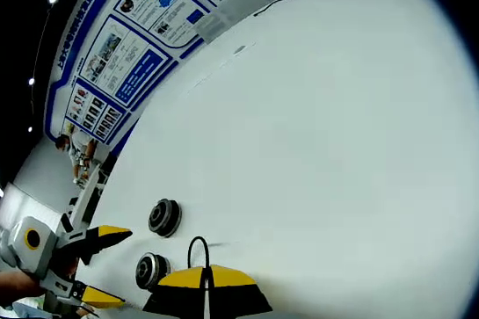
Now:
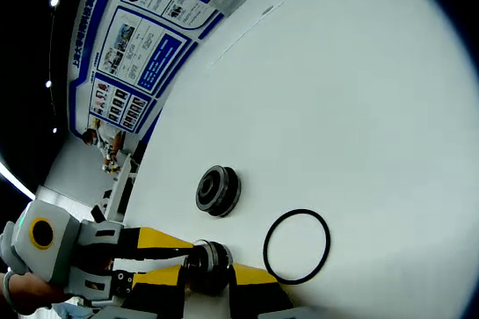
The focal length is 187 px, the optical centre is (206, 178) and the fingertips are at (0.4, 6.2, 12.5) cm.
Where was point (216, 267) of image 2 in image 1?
[156, 274]
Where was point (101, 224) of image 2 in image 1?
[71, 232]
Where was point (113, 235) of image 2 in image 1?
[82, 234]
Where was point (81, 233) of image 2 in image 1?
[58, 241]
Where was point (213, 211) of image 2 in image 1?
[159, 232]
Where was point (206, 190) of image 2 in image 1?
[155, 216]
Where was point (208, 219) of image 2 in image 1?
[156, 238]
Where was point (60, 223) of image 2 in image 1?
[45, 234]
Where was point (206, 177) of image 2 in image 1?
[156, 207]
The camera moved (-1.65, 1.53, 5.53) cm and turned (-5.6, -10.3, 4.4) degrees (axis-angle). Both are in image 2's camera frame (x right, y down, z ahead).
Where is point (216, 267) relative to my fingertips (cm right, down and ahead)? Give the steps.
Same point in image 1: (156, 274)
Lens distortion: too large to triangulate
Depth: about 11.5 cm
Right of the camera: about 0.7 cm
Down from the camera: about 5.9 cm
From the fingertips = (right, down, depth) - fingertips = (0.7, 5.9, 11.5) - (0.4, 6.2, 12.5) = (0.3, -0.3, -1.0) cm
Between the fingers? yes
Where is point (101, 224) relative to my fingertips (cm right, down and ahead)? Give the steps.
Same point in image 1: (71, 232)
Lens distortion: too large to triangulate
Depth: about 15.9 cm
Right of the camera: about -10.3 cm
Down from the camera: about 4.5 cm
From the fingertips = (right, down, depth) - fingertips = (-10.3, 4.5, 15.9) - (0.4, 6.2, 12.5) = (-10.7, -1.7, 3.4) cm
Between the fingers? no
